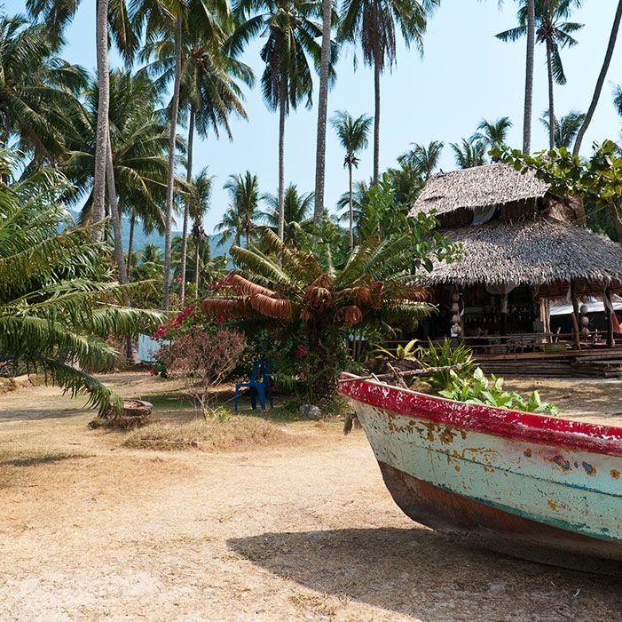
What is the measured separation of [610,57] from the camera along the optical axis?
84.7 ft

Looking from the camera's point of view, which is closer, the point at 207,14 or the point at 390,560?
the point at 390,560

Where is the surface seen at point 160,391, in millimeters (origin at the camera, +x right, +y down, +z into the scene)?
(-4053, 2158, 16047)

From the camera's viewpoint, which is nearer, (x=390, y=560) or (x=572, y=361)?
(x=390, y=560)

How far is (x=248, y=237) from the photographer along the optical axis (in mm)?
38781

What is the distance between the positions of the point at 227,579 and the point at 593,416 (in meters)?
8.75

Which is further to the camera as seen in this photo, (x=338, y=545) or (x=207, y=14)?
(x=207, y=14)

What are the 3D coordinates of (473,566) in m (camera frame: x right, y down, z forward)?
(1.11, 1.74, 4.07)

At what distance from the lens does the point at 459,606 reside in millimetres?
3434

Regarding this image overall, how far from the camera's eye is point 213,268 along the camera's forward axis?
5134 cm

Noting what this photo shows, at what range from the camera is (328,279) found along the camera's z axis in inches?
416

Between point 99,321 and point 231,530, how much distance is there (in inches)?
134

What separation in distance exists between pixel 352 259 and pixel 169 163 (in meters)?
15.1

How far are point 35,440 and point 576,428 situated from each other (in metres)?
8.23

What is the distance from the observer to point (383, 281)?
11031mm

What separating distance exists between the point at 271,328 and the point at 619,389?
8611 mm

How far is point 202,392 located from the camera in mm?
10523

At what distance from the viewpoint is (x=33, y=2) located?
72.2ft

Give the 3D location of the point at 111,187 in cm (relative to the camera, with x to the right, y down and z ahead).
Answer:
(-722, -448, 2161)

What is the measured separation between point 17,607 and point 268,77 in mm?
25383

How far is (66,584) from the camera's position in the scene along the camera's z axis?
150 inches

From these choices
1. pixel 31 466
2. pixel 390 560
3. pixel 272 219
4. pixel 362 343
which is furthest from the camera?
pixel 272 219

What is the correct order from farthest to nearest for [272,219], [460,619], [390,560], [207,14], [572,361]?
[272,219], [207,14], [572,361], [390,560], [460,619]
